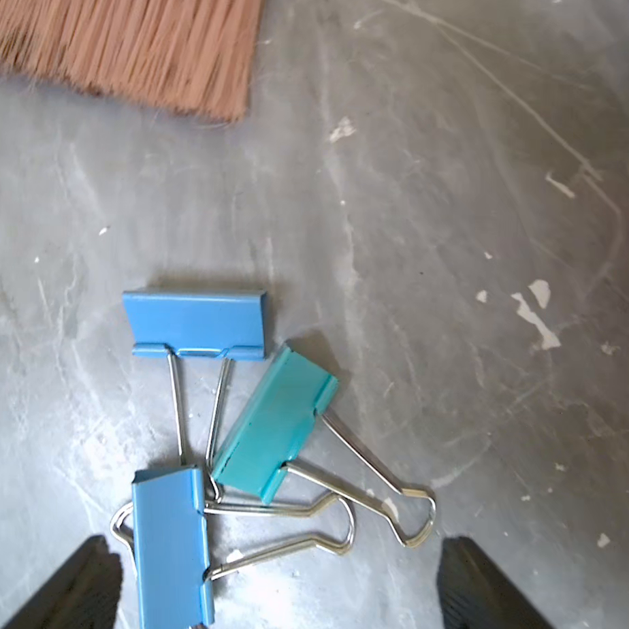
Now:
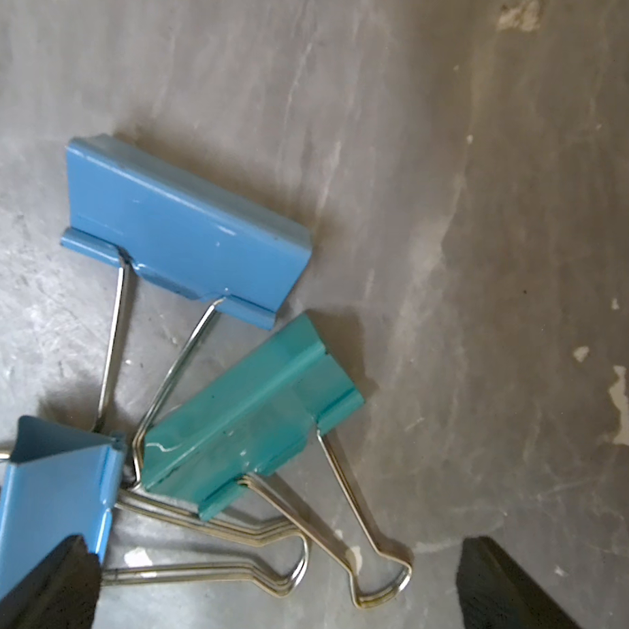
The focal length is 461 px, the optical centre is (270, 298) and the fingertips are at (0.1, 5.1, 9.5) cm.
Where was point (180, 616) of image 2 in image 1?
[280, 599]
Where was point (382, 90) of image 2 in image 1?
[282, 201]
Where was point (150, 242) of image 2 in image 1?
[179, 332]
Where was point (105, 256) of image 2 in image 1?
[157, 351]
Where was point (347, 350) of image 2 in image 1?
[322, 356]
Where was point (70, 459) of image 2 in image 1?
[167, 480]
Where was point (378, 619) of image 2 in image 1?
[429, 556]
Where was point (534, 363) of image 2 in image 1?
[452, 315]
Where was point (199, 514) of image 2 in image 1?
[262, 501]
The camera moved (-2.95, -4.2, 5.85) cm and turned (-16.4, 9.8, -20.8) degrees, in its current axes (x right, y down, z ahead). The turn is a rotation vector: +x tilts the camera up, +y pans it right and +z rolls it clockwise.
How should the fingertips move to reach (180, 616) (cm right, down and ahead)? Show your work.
In image 1: (280, 599)
Lens distortion: small
Corrected for the turn = (280, 599) rotated by (16.4, -9.8, 20.8) degrees = (130, 417)
Shift in y = 417 - 616 = -199 px
Pixels from centre = 417 - 298 = 119 px
Depth = (focal length * move down - pixels from centre * move ahead) / shift = (461 * (-4.2) - 119 * 5.85) / (-199) = (-1936.2 - 696.15) / (-199) = -2632.35 / (-199) = 13.2 cm
Right of the camera ≈ -2.6 cm
Down from the camera ≈ 8.5 cm
Offset = (right, down, depth) - fingertips = (-2.6, 8.5, 13.2) - (0.1, 5.1, 9.5) = (-2.7, 3.4, 3.7) cm
Would the fingertips close on that exact spot? no
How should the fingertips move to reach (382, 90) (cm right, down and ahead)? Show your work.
In image 1: (282, 201)
Lens distortion: small
Corrected for the turn = (282, 201) rotated by (16.4, -9.8, 20.8) degrees = (264, 49)
Shift in x = 264 - 382 = -118 px
Pixels from centre = 264 - 270 = -6 px
Depth = (focal length * move right - pixels from centre * move ahead) / shift = (461 * (-2.95) - (-6) * 5.85) / (-118) = (-1359.95 - (-35.1)) / (-118) = -1324.85 / (-118) = 11.2 cm
Right of the camera ≈ 2.7 cm
Down from the camera ≈ -4.7 cm
Offset = (right, down, depth) - fingertips = (2.7, -4.7, 11.2) - (0.1, 5.1, 9.5) = (2.6, -9.8, 1.7) cm
Would the fingertips close on that exact spot? no
